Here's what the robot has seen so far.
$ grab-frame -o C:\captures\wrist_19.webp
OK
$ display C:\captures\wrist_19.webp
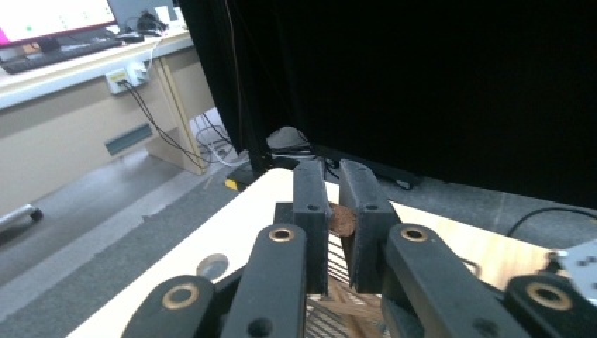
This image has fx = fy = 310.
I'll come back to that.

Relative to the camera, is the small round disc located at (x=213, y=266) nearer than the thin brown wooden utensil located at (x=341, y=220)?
No
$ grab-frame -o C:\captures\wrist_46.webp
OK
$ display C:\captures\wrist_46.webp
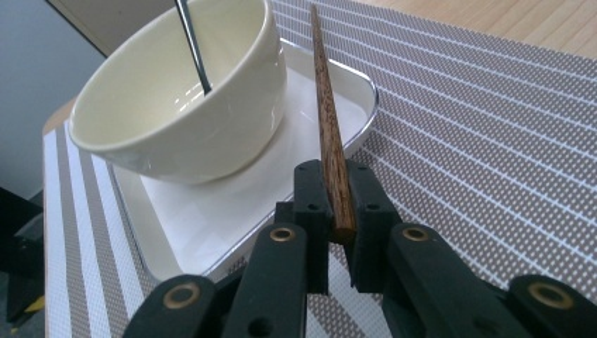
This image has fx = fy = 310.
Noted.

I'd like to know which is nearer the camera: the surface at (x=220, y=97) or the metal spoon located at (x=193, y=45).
surface at (x=220, y=97)
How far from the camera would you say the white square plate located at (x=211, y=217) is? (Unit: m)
0.174
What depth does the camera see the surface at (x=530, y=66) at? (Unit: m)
0.155
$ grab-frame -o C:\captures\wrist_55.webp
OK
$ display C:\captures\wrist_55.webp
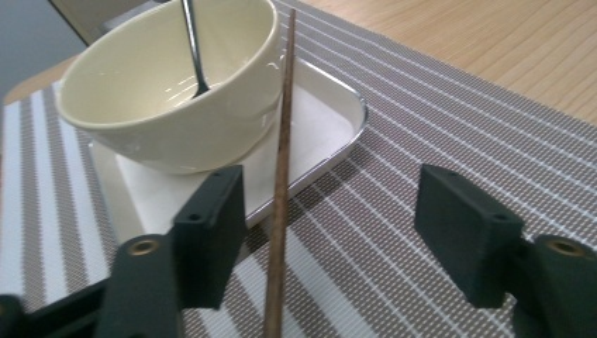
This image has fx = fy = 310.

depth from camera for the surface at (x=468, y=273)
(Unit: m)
0.073
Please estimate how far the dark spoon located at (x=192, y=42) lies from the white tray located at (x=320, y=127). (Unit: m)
0.096
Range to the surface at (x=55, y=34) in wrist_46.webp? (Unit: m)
1.083
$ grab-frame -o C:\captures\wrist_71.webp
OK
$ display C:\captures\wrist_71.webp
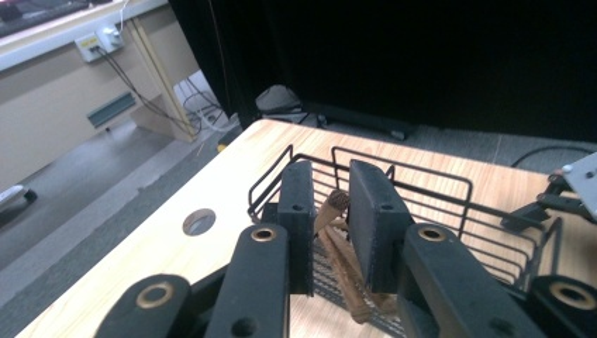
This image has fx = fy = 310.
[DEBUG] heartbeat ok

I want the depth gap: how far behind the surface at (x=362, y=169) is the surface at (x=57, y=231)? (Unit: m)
1.271
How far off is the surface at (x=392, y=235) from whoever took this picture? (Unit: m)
0.077
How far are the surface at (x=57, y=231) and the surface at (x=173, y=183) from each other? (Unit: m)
0.543
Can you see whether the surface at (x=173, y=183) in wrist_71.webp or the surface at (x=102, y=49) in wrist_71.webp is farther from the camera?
surface at (x=173, y=183) in wrist_71.webp
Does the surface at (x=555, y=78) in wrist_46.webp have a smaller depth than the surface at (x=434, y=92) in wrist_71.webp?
Yes
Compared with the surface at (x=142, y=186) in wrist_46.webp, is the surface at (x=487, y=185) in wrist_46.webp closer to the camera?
Yes
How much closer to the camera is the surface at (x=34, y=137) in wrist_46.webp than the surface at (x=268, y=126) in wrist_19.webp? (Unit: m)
0.436
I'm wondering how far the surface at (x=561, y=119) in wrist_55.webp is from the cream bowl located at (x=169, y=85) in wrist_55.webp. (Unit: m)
0.234
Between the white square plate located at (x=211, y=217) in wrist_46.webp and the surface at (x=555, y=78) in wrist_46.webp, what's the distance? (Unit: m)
0.189
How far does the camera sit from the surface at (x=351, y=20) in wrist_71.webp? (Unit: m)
1.190
